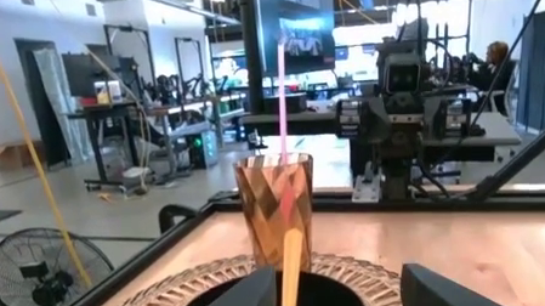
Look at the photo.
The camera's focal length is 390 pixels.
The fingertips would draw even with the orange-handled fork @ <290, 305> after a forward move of 20.9 centimetres.
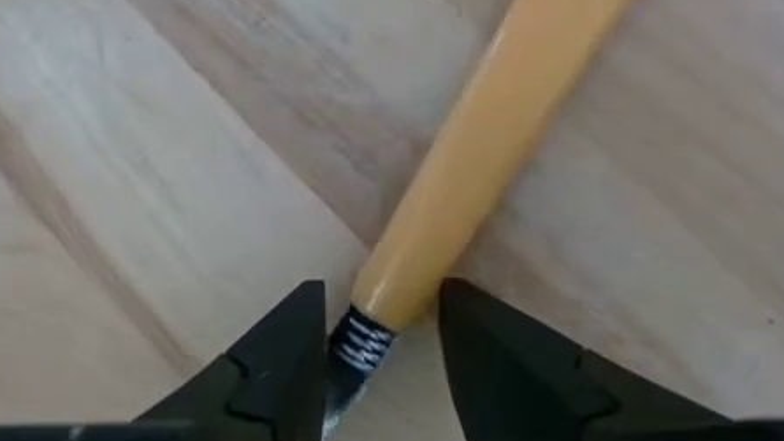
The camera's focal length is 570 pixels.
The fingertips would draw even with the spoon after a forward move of 0.6 centimetres.
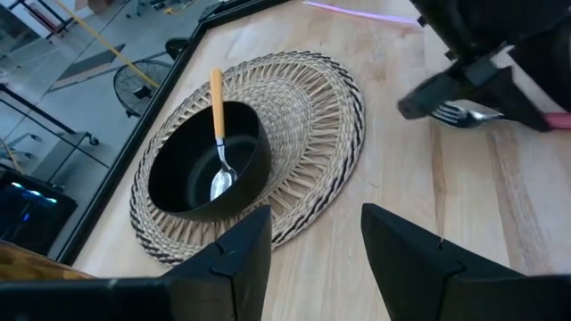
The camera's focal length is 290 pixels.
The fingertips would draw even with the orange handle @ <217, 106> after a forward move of 27.1 centimetres.
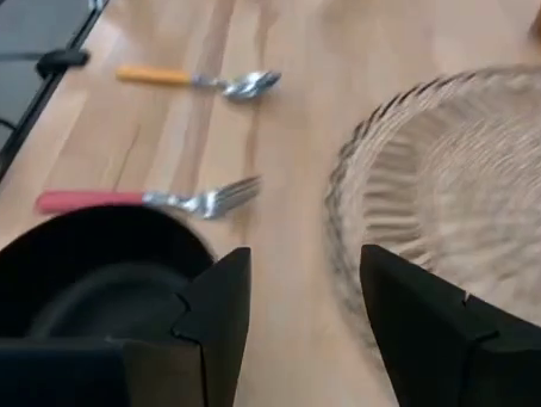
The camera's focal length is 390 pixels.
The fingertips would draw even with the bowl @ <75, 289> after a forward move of 13.7 centimetres.
